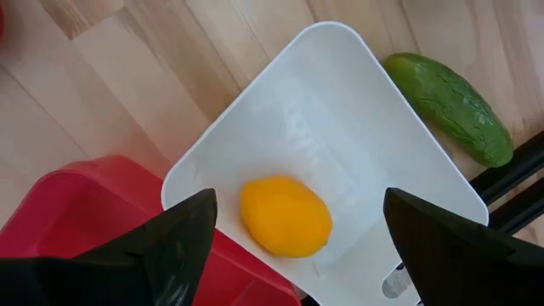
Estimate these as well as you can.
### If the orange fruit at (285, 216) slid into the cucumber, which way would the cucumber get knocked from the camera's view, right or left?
Right.

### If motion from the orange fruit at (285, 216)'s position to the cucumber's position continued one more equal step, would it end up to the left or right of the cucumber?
Right.

